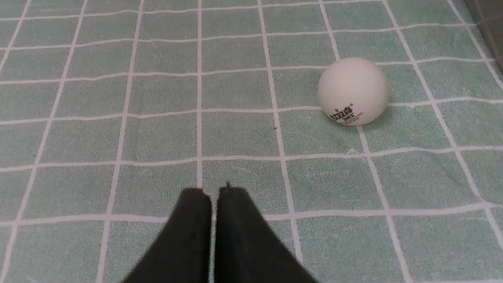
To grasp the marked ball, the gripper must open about 4.0 centimeters.
